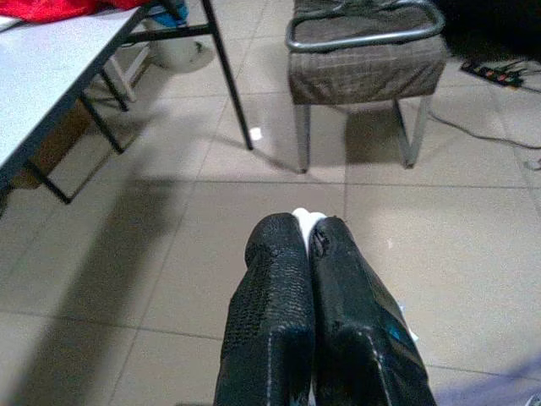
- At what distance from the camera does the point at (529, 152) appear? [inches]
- 42.7 in
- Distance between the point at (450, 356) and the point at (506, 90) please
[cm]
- 102.6 cm
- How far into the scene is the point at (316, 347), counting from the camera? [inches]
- 2.4 in
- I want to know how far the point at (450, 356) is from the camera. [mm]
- 770 mm
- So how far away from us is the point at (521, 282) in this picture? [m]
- 0.849 m
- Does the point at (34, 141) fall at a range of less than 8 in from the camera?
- no
